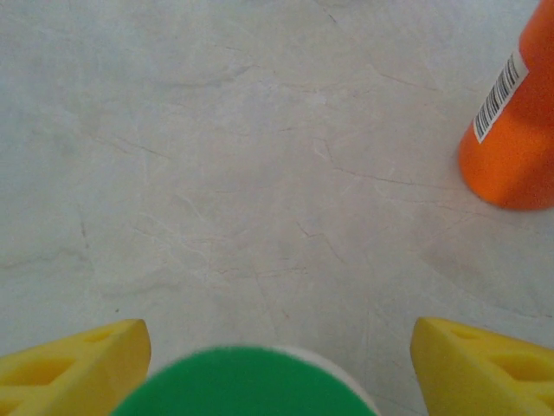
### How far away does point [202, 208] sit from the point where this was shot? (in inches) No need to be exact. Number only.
7

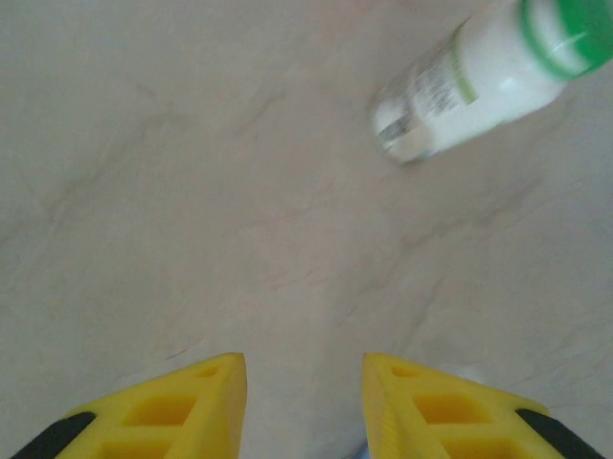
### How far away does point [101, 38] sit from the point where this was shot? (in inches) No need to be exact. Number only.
6

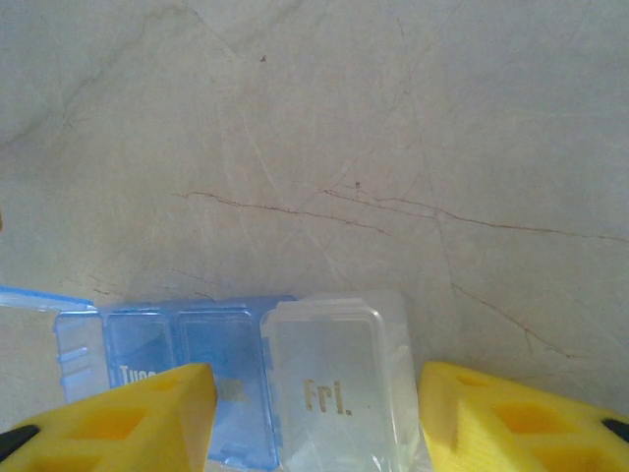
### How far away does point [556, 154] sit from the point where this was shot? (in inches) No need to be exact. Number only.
3

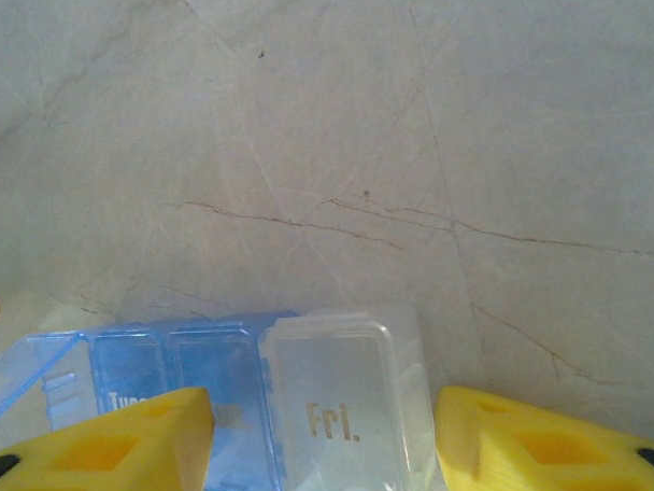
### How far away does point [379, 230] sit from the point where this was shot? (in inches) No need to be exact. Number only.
4

